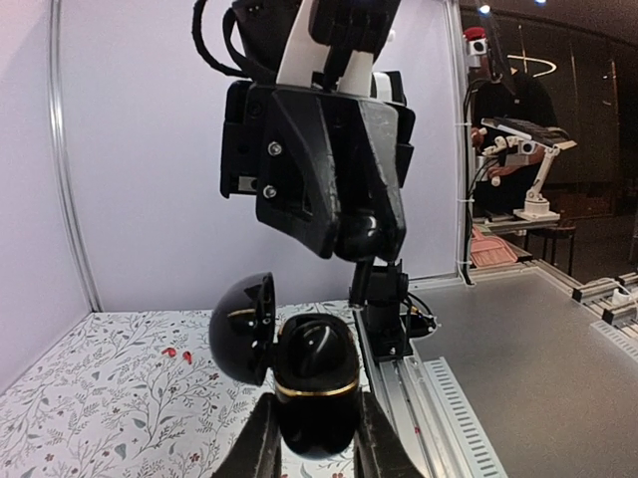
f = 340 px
Please determine how far apart the surface at 478,432 and the glossy black charging case located at 317,382 are. Answer: 409 mm
Which of the glossy black charging case located at 317,382 and the surface at 478,432 is the camera farther from? Answer: the surface at 478,432
what depth is the surface at 126,34 at Answer: 659 mm
Let me know the depth of the surface at 167,352. Answer: 588 mm
